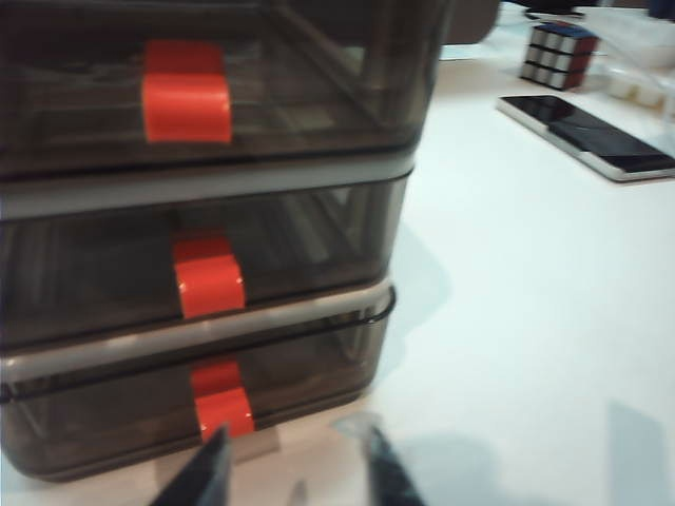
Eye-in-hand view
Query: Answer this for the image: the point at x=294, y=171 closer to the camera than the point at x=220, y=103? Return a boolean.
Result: False
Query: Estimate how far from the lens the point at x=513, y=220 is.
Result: 12.7 inches.
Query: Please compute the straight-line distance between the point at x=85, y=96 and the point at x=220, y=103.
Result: 1.2 inches.
